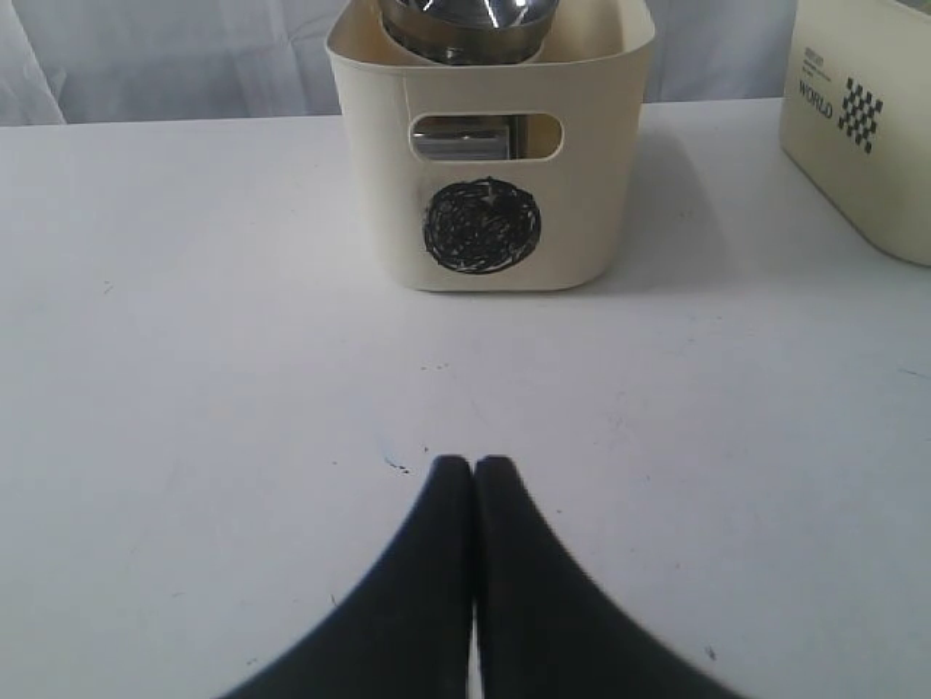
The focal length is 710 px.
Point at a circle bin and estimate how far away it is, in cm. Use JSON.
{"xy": [518, 214], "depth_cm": 40.0}
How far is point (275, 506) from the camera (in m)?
0.31
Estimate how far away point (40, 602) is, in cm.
27.9
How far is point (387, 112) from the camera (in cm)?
36.5
